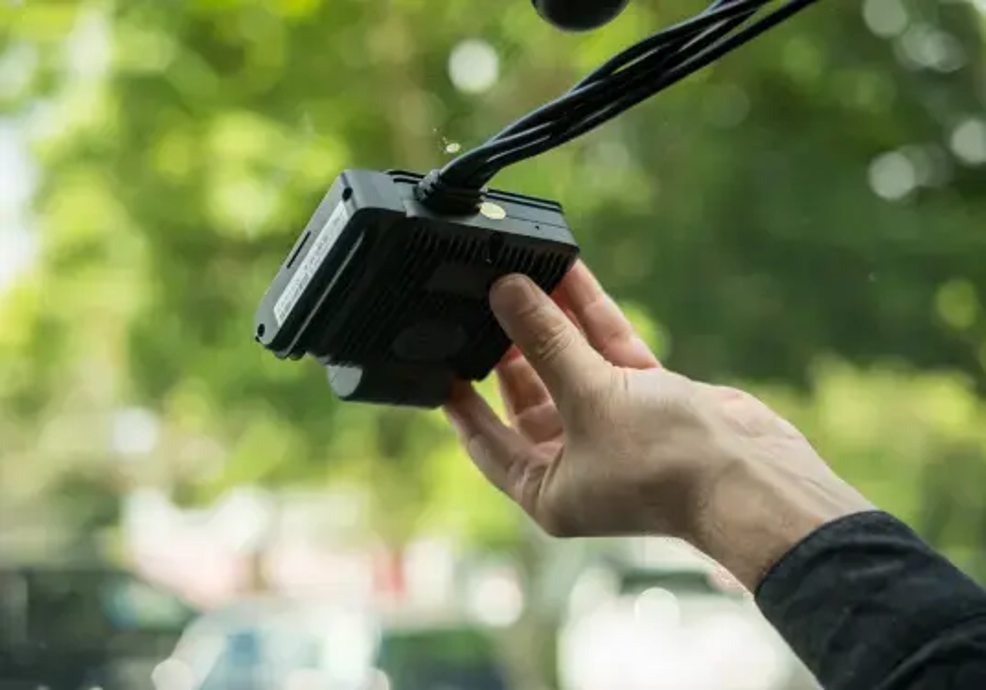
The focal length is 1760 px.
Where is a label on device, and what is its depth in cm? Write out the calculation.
Pixel: (311, 264)
Edge pixels: (276, 319), (344, 203)
Size in pixels = sqrt((344 - 276)^2 + (319 - 203)^2) = 134 px
Physical size ≈ 4.7 cm
Distance from the camera = focal length * physical size / size in pixels = 1760 * 4.7 / 134 = 61.7 cm
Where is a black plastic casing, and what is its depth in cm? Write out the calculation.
Pixel: (405, 287)
Edge pixels: (258, 335), (571, 232)
Size in pixels = sqrt((571 - 258)^2 + (335 - 232)^2) = 330 px
Physical size ≈ 11.7 cm
Distance from the camera = focal length * physical size / size in pixels = 1760 * 11.7 / 330 = 62.4 cm
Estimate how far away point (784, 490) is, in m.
0.578
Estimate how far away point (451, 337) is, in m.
0.657
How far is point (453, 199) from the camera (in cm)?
60.6
